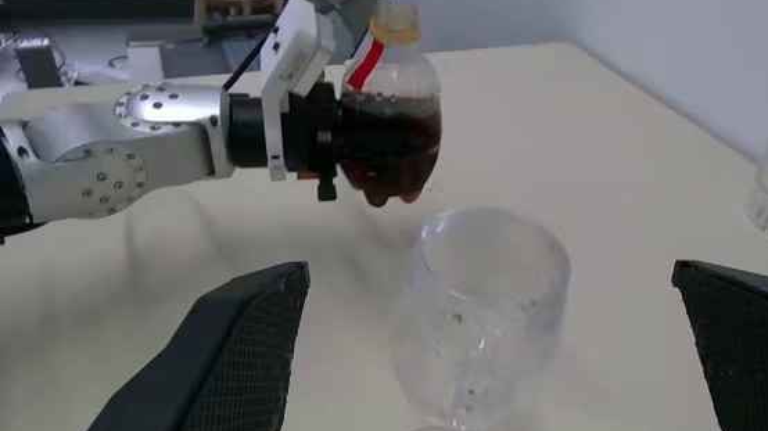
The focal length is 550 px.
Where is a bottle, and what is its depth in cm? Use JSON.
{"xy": [390, 86], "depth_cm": 35.2}
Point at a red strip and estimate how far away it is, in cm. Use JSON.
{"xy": [370, 60], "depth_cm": 34.3}
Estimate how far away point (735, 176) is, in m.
0.644
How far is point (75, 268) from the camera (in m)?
0.422
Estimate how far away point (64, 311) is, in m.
0.389
